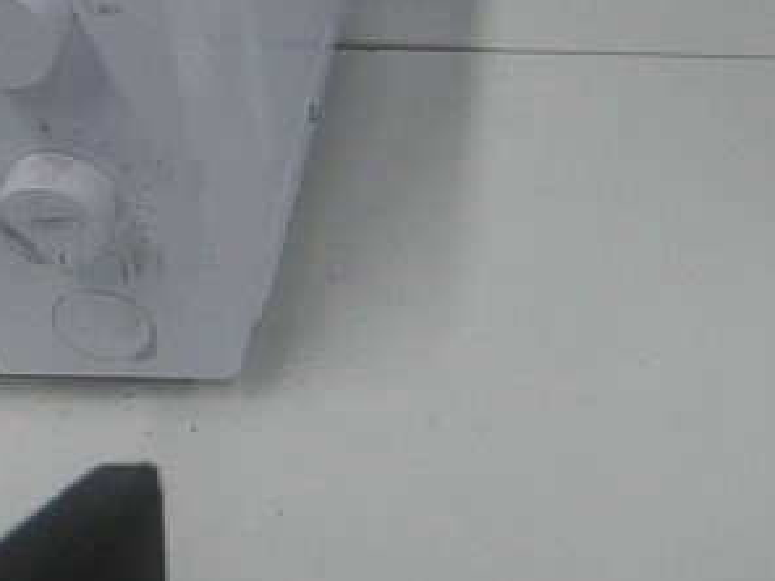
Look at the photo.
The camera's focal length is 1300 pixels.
For my lab report, what is the width of the white round timer knob seen at <58, 213>? Tell me briefly. -> 3.8 cm wide.
What's the straight distance from the round button seen at <1, 17> over to the white round timer knob seen at <58, 213>? Tell me briefly. -> I'd say 7.4 cm.
How far back from the lens is the white round timer knob seen at <58, 213>? Tell me briefly. -> The camera is 42.2 cm from the white round timer knob seen at <58, 213>.
